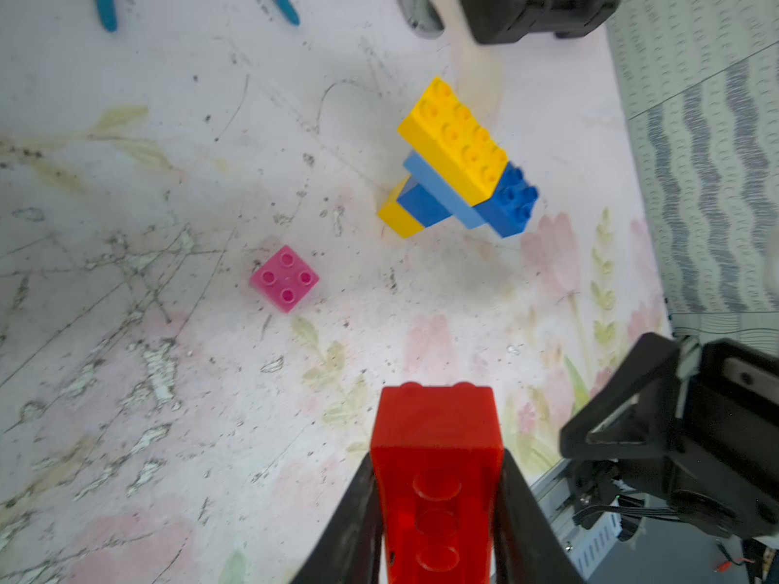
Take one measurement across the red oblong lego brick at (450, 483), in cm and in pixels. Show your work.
Actual span ~ 2.8 cm
Endpoints: (378, 483), (497, 483)
Apparent span = 497 - 378 = 119 px
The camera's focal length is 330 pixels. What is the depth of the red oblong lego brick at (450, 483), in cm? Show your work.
Distance = focal length * actual span / apparent span = 330 * 2.8 / 119 = 7.8 cm
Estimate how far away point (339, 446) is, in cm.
24.7
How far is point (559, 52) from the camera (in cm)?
45.2
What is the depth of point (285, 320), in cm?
23.6
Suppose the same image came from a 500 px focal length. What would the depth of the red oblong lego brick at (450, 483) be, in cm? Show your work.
Distance = focal length * actual span / apparent span = 500 * 2.8 / 119 = 11.8 cm
